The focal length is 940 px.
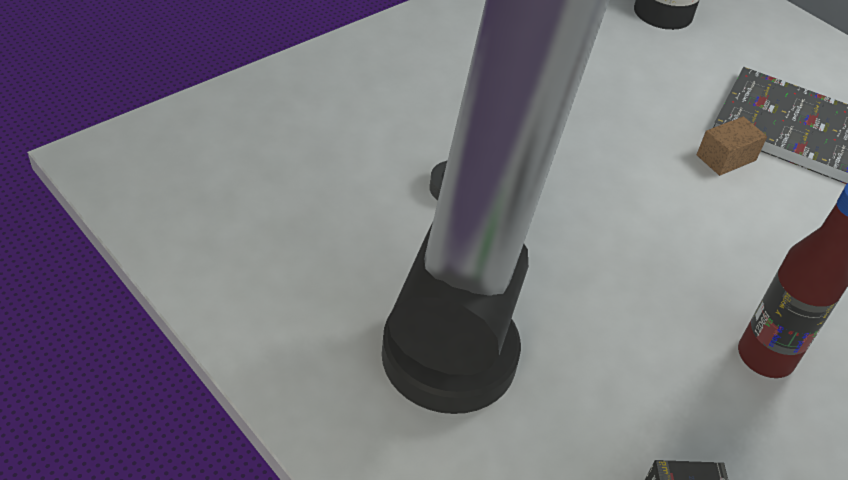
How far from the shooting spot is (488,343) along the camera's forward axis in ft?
2.646

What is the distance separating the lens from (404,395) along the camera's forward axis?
890 millimetres

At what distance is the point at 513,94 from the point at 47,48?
2.029 metres

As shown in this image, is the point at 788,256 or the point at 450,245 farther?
the point at 788,256

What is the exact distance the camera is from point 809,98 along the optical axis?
49.10 inches

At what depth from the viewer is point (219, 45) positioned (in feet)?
7.969

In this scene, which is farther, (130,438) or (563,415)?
(130,438)

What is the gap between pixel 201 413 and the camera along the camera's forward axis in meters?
1.688

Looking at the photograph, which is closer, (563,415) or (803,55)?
(563,415)

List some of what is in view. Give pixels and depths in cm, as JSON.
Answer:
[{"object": "box", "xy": [731, 145], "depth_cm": 112.9}]

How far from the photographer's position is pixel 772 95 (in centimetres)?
124.5

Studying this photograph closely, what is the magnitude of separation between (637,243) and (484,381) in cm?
29.3

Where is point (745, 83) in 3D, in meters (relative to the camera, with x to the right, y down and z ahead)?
(0.429, -0.209, 1.258)

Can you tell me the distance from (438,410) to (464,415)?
26 mm

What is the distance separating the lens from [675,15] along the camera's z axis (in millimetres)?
1345

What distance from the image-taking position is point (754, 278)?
3.414 ft

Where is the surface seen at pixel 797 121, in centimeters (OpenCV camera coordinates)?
(48.0, -15.2, 121.1)

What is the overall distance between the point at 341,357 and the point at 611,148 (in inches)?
18.15
